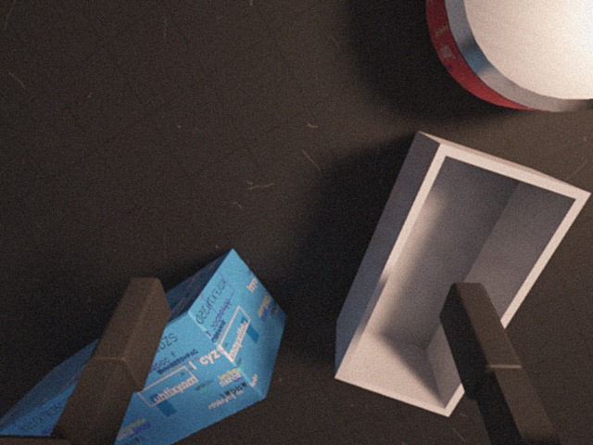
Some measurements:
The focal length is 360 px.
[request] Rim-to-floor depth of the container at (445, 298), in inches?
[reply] 1.5 in
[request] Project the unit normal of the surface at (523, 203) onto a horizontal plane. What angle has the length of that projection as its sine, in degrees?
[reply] 90°
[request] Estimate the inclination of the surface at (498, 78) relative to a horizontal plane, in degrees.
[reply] 44°
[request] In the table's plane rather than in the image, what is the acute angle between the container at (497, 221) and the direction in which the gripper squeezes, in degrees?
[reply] 73°
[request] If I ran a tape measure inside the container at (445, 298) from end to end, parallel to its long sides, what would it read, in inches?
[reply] 3.8 in
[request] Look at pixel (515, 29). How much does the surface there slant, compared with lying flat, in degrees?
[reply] 0°
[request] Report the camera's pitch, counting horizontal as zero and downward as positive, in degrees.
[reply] 69°
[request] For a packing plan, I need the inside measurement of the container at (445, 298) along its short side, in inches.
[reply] 1.7 in
